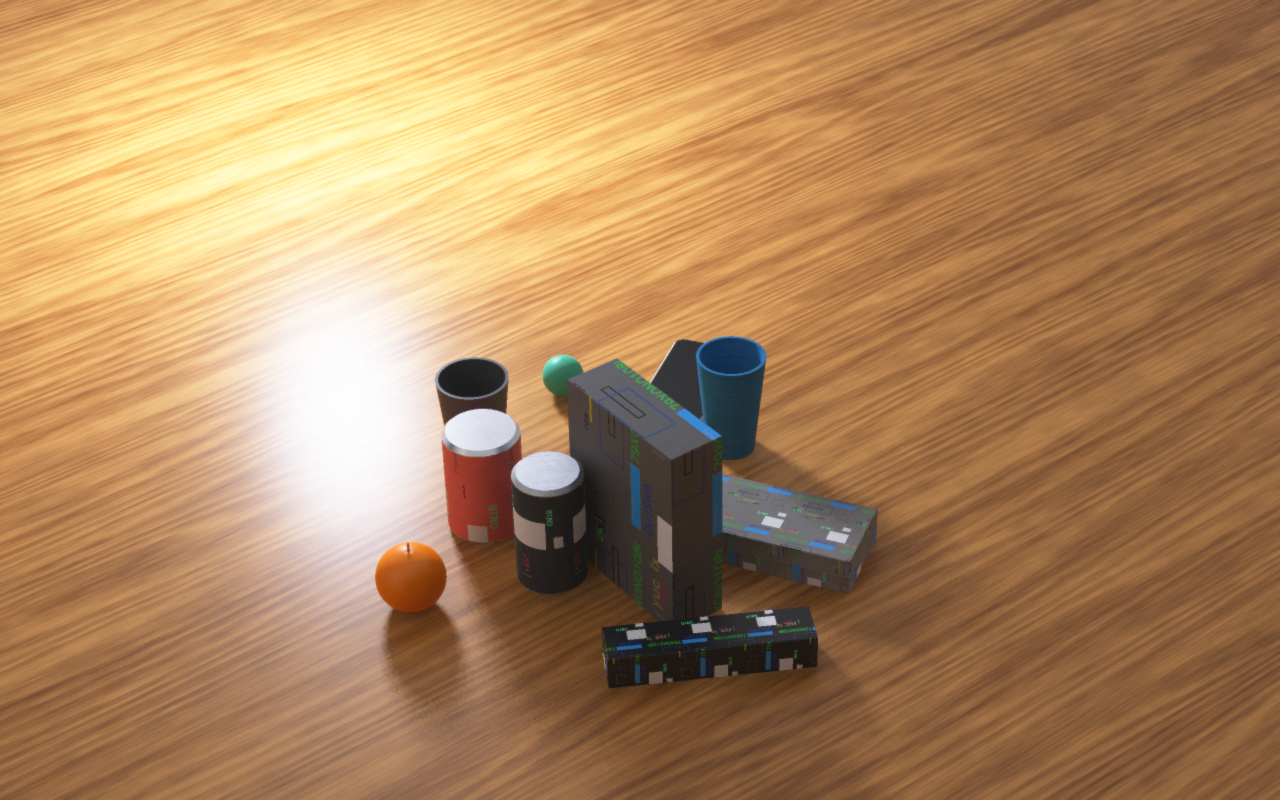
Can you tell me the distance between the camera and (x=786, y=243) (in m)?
2.667

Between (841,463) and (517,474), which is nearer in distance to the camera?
(517,474)

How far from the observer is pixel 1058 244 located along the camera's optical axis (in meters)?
2.656

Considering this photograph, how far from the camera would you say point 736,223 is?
2.705 meters

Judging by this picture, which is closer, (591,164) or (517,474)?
(517,474)

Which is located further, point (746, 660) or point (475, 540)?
point (475, 540)

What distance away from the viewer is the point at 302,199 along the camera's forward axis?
9.075 ft

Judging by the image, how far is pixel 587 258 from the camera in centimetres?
264.9

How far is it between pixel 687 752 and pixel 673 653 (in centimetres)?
9.5

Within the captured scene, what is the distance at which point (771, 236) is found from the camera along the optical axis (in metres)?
2.680

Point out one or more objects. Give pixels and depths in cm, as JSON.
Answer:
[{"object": "can", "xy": [550, 523], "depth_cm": 211.8}, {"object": "cup", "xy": [732, 391], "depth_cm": 227.7}]

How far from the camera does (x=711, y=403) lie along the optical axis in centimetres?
229.7

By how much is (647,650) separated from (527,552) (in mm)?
163

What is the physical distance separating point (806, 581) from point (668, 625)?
16.3cm

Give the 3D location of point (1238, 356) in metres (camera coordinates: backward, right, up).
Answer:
(-2.468, 0.627, 0.046)

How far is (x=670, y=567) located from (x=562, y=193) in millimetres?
798

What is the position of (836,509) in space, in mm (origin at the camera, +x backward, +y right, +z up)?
(-2207, 184, -103)

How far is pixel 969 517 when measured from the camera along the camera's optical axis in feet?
7.398
